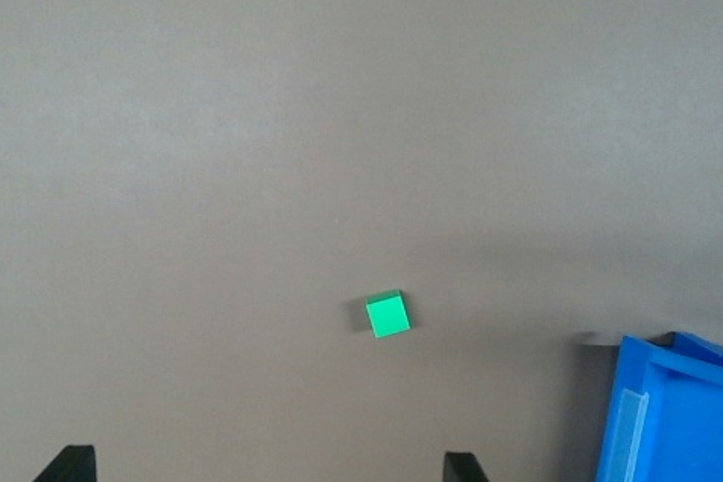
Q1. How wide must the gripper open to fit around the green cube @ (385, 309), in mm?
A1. 35

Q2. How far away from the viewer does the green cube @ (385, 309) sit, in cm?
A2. 57.3

